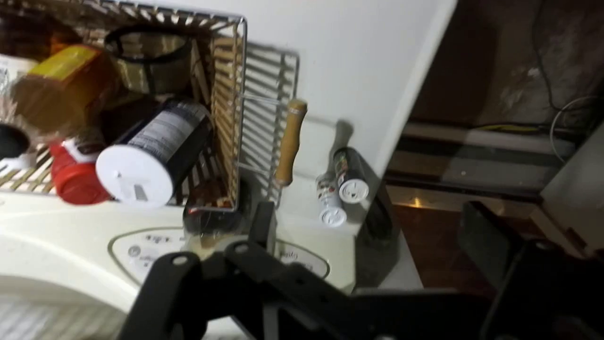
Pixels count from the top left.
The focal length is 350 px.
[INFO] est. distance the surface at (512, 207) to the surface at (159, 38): 1704 mm
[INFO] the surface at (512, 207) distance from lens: 1637 mm
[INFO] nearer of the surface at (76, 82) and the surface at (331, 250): The surface at (76, 82)
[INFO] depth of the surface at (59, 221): 538 mm
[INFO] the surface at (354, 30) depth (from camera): 452 mm
